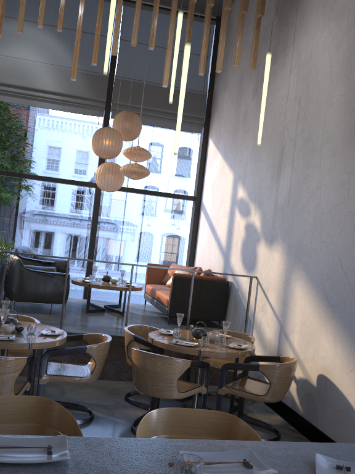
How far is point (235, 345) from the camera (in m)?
5.357
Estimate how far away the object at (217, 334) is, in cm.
591.6
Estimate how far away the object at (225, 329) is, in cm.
546.5
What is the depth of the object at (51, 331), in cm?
498.4
